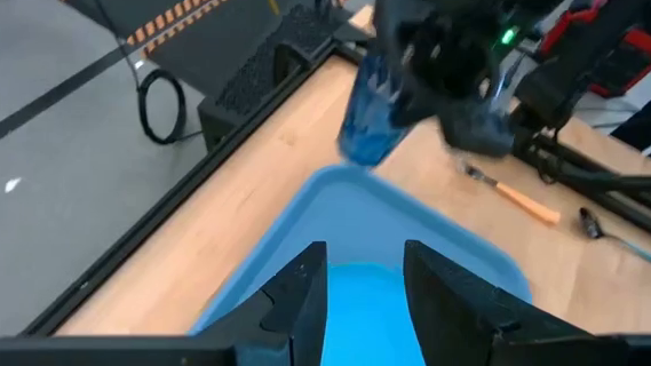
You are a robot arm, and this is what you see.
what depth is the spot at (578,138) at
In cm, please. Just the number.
68.6

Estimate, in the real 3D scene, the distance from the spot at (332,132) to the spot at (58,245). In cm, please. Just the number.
117.9

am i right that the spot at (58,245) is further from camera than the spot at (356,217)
yes

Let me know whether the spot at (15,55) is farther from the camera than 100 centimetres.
yes

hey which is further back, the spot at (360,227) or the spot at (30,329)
spot at (360,227)

